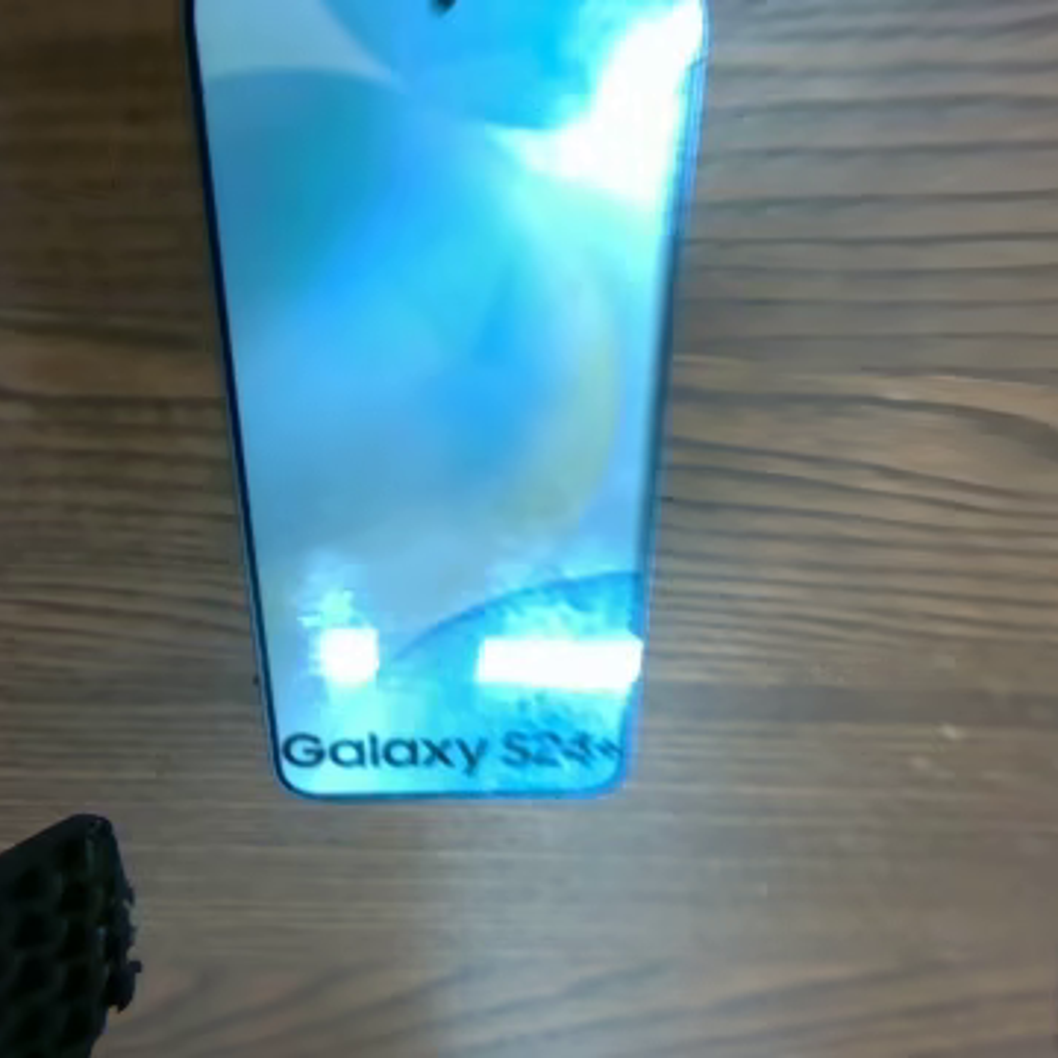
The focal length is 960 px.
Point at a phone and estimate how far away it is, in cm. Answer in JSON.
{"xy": [445, 136], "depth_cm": 14.5}
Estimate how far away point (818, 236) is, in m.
0.167
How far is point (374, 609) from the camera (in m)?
0.182
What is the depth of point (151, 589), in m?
0.187
